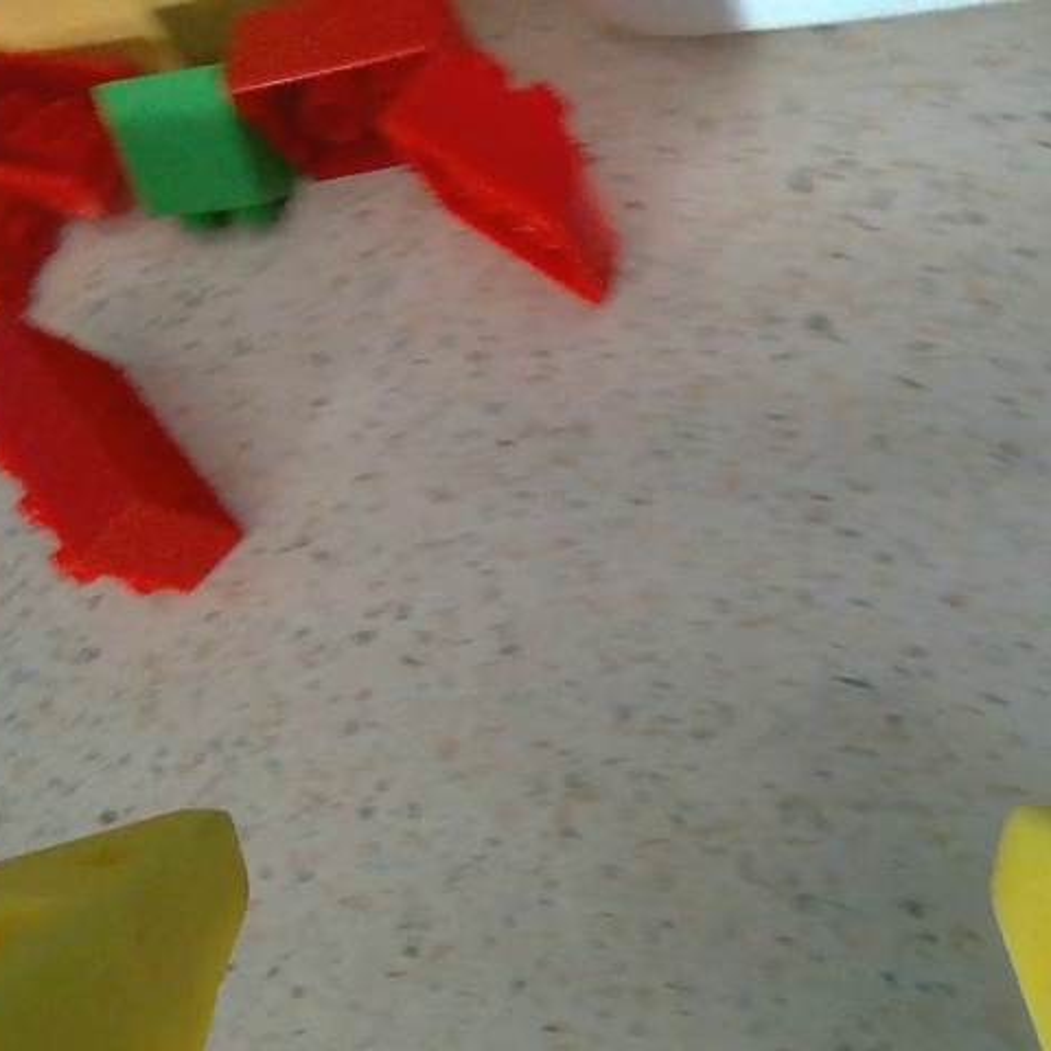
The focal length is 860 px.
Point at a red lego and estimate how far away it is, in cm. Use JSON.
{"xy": [130, 513], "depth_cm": 16.1}
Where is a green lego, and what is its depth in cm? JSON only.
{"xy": [198, 165], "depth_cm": 19.1}
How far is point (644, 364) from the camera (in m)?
0.17
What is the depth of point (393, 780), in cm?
16.9
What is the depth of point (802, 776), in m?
0.15
